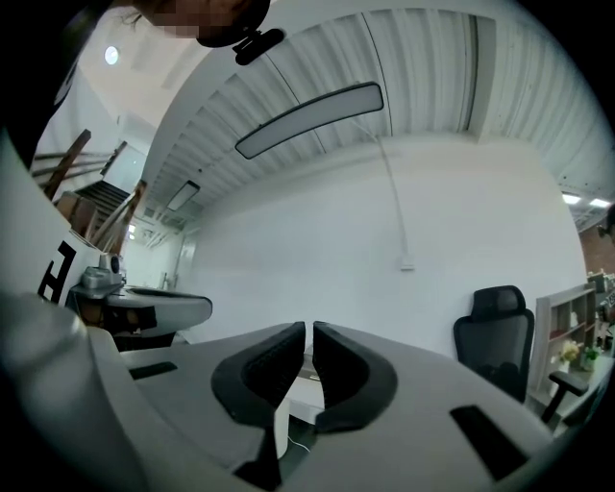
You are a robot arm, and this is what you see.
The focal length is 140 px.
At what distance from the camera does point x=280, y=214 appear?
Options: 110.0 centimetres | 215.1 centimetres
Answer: 110.0 centimetres
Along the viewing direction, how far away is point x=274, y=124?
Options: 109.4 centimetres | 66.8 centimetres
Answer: 66.8 centimetres
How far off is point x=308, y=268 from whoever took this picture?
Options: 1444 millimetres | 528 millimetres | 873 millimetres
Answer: 873 millimetres
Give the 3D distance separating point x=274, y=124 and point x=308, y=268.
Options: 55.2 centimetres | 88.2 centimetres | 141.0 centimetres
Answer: 88.2 centimetres
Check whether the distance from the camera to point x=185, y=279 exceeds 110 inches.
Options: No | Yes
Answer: No
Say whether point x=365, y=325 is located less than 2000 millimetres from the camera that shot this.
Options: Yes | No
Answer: Yes
